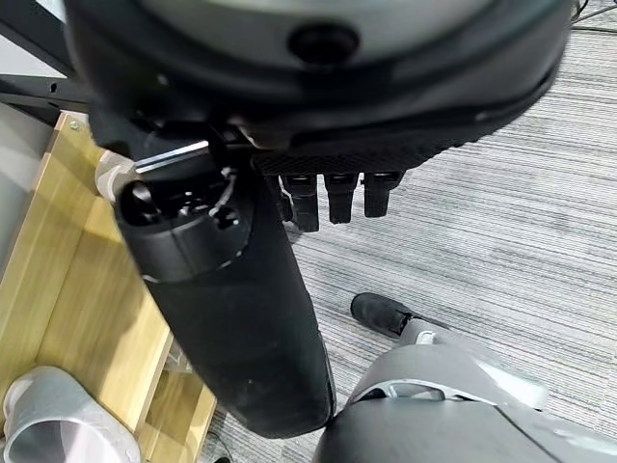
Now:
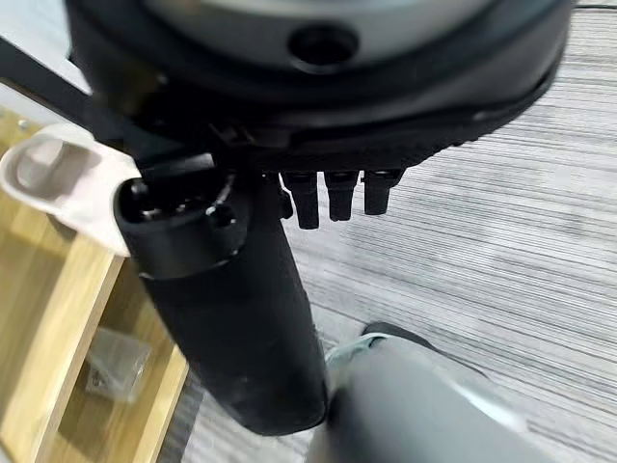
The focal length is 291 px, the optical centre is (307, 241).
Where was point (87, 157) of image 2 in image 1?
hidden
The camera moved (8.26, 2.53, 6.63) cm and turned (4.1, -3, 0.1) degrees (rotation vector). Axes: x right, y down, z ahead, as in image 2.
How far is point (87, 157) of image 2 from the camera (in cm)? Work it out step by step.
Same point in image 1: hidden, so can't triangulate
Depth by eye ≈ 27.4 cm
